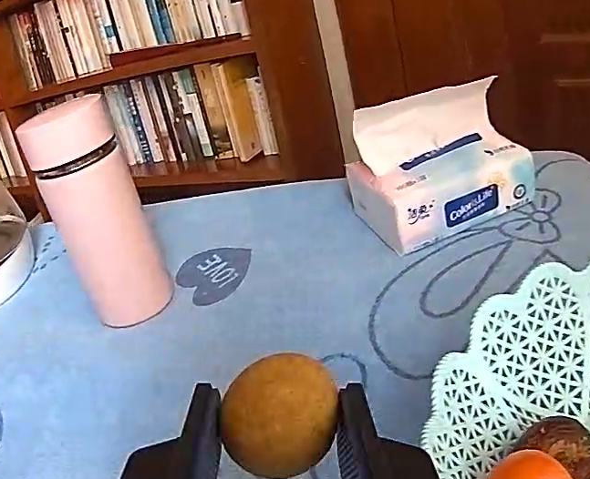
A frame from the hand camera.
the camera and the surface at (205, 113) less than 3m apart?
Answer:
Yes
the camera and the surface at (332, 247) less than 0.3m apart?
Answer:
No
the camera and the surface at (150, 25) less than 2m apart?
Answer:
Yes
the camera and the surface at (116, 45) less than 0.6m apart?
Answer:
No
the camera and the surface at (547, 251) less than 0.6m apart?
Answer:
Yes
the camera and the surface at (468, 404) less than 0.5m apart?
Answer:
Yes
